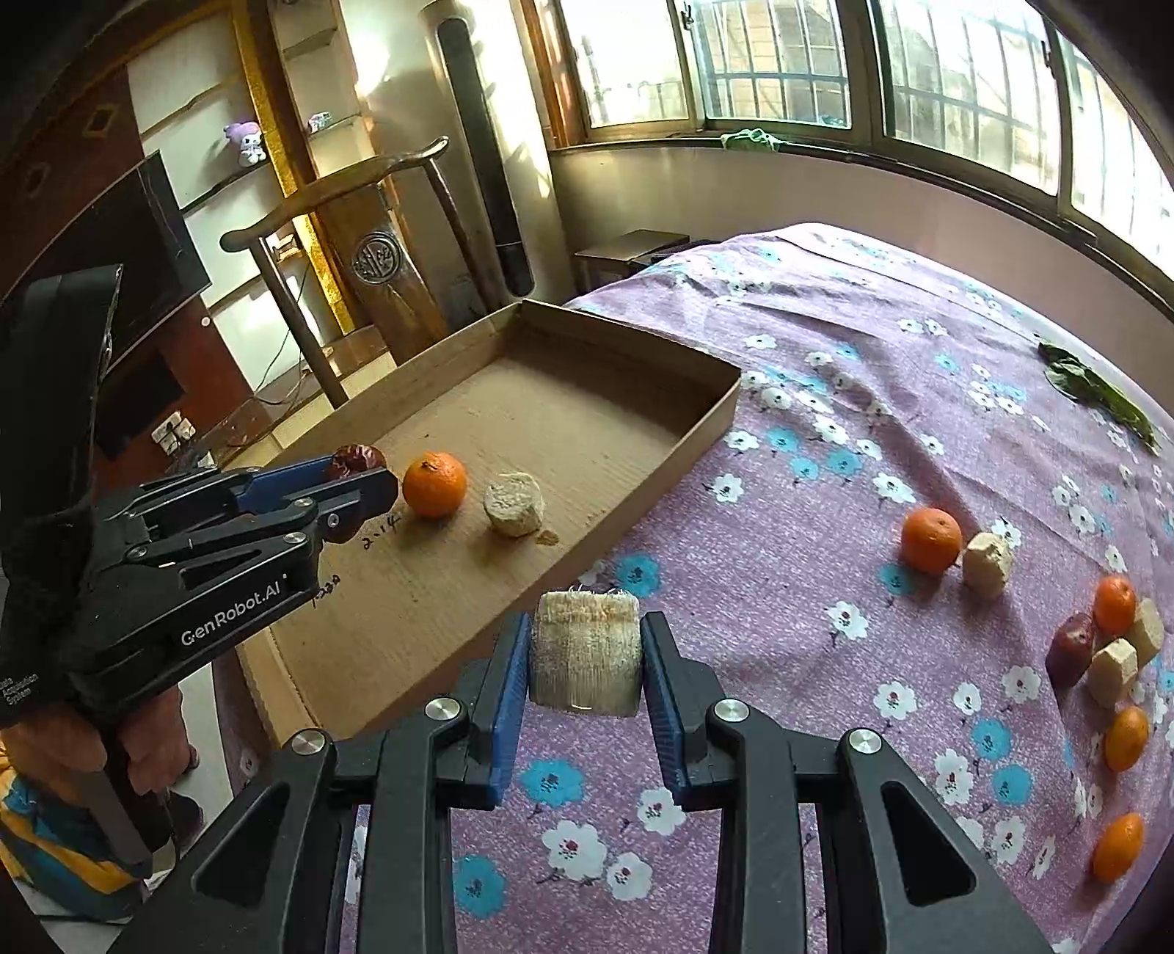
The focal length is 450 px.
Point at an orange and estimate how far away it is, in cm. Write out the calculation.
Pixel: (434, 488)
Opposite edges: (434, 452), (434, 518)
Span in the image = 518 − 452 = 66 px
Actual span ≈ 3.6 cm
Distance = focal length × actual span ÷ span in the image = 450 × 3.6 ÷ 66 = 24.5 cm
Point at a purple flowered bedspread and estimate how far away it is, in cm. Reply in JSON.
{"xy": [894, 385], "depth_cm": 26.6}
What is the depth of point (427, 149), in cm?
61.9
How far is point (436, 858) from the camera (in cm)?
4.4
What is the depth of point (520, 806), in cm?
14.8
